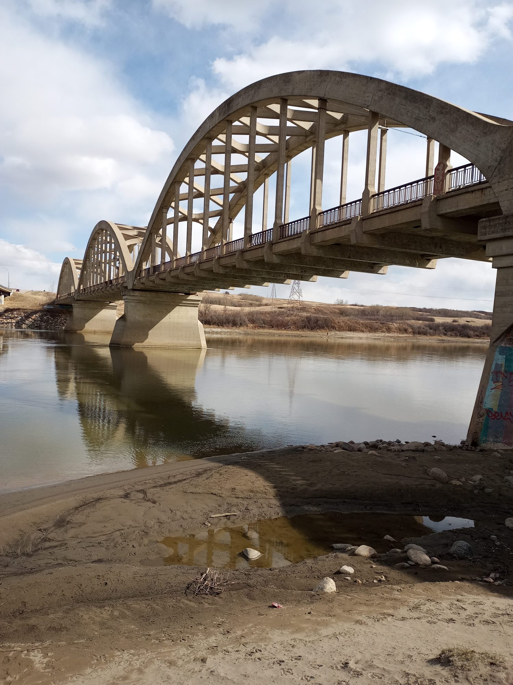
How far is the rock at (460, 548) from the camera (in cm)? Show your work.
Edge pixels: (447, 552), (473, 552)
Actual span ~ 32.0 cm
Span in the image = 473 - 447 = 26 px
Focal length ~ 510 px
Distance from the camera = focal length * actual span / span in the image = 510 * 32.0 / 26 = 627.7 cm
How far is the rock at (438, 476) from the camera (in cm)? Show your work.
Edge pixels: (428, 471), (448, 480)
Actual span ~ 37.6 cm
Span in the image = sqrt((448 - 428)**2 + (480 - 471)**2) = 22 px
Distance from the camera = focal length * actual span / span in the image = 510 * 37.6 / 22 = 871.6 cm
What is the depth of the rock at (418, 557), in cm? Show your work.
Edge pixels: (406, 553), (431, 560)
Actual span ~ 29.4 cm
Span in the image = sqrt((431 - 406)**2 + (560 - 553)**2) = 26 px
Distance from the camera = focal length * actual span / span in the image = 510 * 29.4 / 26 = 576.7 cm
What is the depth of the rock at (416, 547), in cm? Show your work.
Edge pixels: (403, 548), (425, 550)
Actual span ~ 27.8 cm
Span in the image = sqrt((425 - 403)**2 + (550 - 548)**2) = 22 px
Distance from the camera = focal length * actual span / span in the image = 510 * 27.8 / 22 = 644.5 cm
